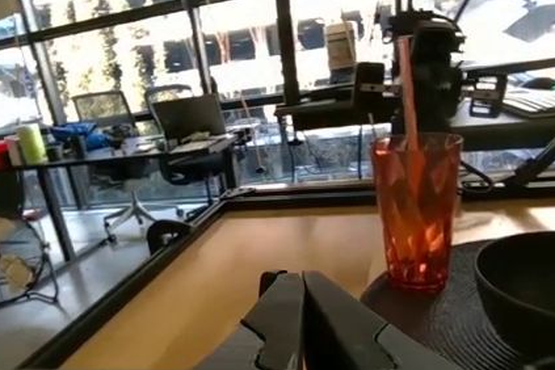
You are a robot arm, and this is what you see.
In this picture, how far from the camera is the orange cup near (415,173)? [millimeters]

About 416 mm

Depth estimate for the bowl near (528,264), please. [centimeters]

About 38.5 cm

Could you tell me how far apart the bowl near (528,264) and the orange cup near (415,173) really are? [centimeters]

About 13.0 cm

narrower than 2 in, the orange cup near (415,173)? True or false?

False

